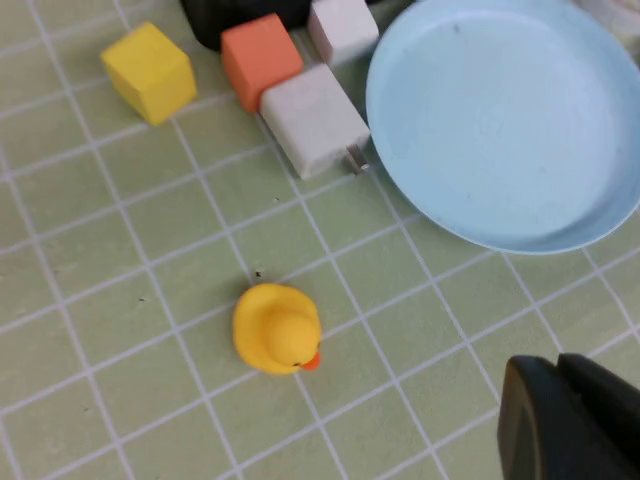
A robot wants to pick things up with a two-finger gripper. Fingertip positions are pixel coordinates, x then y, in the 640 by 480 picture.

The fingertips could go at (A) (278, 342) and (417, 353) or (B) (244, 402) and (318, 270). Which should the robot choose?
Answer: B

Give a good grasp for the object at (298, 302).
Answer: [[212, 313], [335, 346]]

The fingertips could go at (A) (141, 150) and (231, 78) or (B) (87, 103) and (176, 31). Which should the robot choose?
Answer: B

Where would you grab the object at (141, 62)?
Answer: [[118, 30], [206, 125]]

